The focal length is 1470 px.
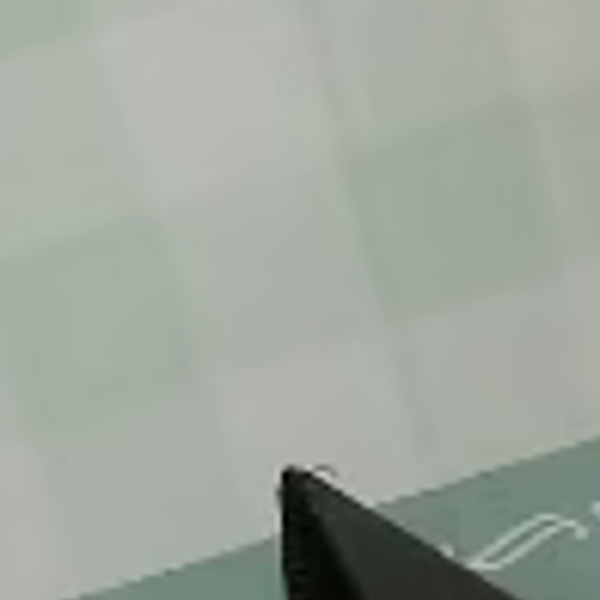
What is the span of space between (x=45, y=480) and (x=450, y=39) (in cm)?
12.5

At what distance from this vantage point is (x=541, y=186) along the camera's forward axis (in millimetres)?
313

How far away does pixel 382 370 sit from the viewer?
0.318 meters

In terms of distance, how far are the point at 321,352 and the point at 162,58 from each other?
0.071m

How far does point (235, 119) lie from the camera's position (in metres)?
0.299

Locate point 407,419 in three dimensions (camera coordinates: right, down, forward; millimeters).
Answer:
(23, 26, 322)

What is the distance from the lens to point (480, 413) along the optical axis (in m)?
0.324

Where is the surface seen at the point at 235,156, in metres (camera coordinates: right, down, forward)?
(-0.013, -0.029, 0.301)

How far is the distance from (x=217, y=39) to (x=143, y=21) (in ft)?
0.050

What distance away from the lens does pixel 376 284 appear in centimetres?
31.3

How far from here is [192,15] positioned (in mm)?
292

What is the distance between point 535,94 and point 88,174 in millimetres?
92

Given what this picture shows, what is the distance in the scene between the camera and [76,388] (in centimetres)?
30.9

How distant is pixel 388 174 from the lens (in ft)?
1.008

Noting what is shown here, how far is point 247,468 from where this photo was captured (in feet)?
1.048

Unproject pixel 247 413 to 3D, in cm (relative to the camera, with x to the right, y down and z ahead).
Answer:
(-1.1, 2.4, 31.6)

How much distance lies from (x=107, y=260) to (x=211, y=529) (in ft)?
0.213

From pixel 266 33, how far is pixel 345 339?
0.067m
